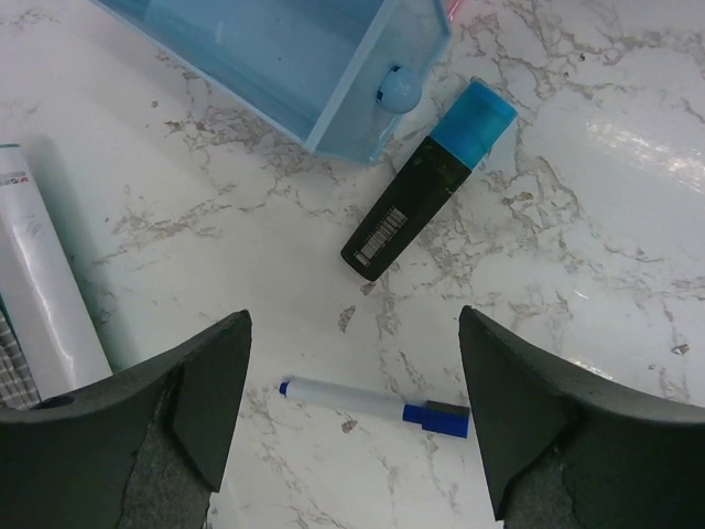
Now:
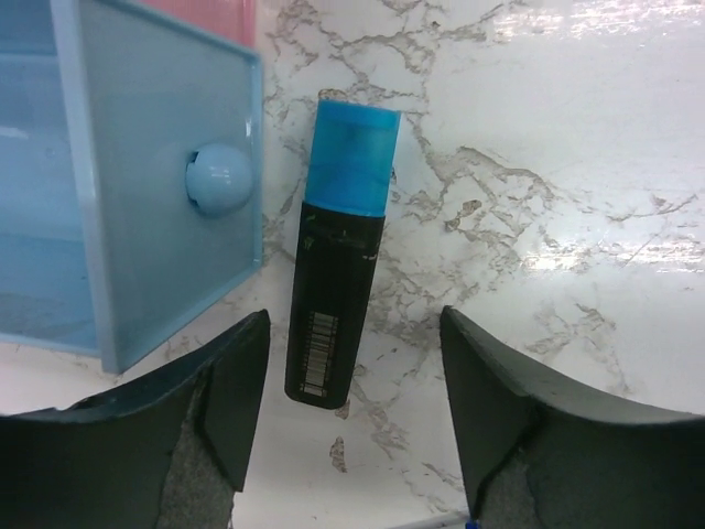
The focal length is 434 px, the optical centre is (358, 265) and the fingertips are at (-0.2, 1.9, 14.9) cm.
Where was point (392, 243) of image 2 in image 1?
[464, 193]
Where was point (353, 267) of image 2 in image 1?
[435, 191]
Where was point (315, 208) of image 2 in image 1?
[434, 142]
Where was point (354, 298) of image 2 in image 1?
[422, 213]
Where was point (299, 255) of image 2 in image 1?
[405, 167]
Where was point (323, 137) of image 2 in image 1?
[464, 102]
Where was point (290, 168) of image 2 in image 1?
[427, 113]
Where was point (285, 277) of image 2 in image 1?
[381, 181]
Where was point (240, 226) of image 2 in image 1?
[380, 130]
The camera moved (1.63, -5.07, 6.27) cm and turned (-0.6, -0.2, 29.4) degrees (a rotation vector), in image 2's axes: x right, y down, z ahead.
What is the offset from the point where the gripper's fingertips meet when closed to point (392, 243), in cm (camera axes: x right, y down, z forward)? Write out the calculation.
In image 1: (464, 193)
Lens distortion: small
With the camera's turn undone = (464, 193) rotated by (0.6, 0.2, -29.4) degrees = (415, 145)
Shift in y = 145 - 243 = -98 px
Pixels from centre = 145 - 265 = -120 px
Depth = (focal length * move down - pixels from centre * move ahead) / shift = (434 * (-5.07) - (-120) * 6.27) / (-98) = (-2200.38 - (-752.4)) / (-98) = -1447.98 / (-98) = 14.8 cm
Right of the camera = (x - centre x) * depth / focal length = (392 - 358) * 14.8 / 434 = 1.2 cm
Down from the camera = (y - centre y) * depth / focal length = (243 - 265) * 14.8 / 434 = -0.8 cm
From the fingertips = (right, down, depth) - fingertips = (1.2, -0.8, 14.8) - (-0.2, 1.9, 14.9) = (1.4, -2.7, -0.1) cm
Between the fingers? no
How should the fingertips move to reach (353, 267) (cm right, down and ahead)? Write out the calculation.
In image 1: (435, 191)
Lens distortion: small
With the camera's turn undone = (435, 191) rotated by (0.6, 0.2, -29.4) degrees = (389, 158)
Shift in y = 158 - 267 = -109 px
Pixels from centre = 158 - 265 = -107 px
Depth = (focal length * move down - pixels from centre * move ahead) / shift = (434 * (-5.07) - (-107) * 6.27) / (-109) = (-2200.38 - (-670.89)) / (-109) = -1529.49 / (-109) = 14.0 cm
Right of the camera = (x - centre x) * depth / focal length = (353 - 358) * 14.0 / 434 = -0.2 cm
Down from the camera = (y - centre y) * depth / focal length = (267 - 265) * 14.0 / 434 = 0.1 cm
From the fingertips = (right, down, depth) - fingertips = (-0.2, 0.1, 14.0) - (-0.2, 1.9, 14.9) = (0.0, -1.8, -0.9) cm
Between the fingers? no
